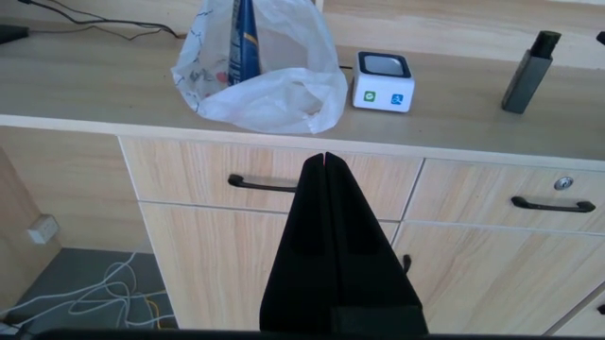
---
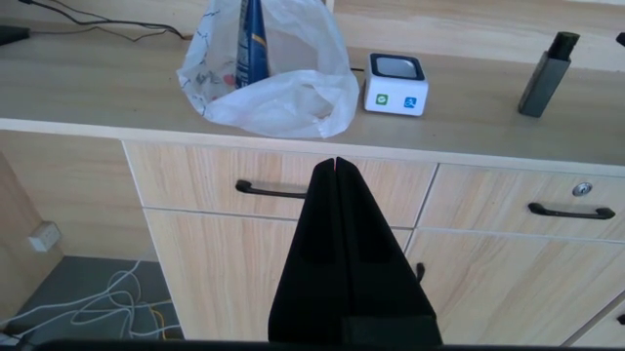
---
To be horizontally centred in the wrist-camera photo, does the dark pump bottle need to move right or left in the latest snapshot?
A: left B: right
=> A
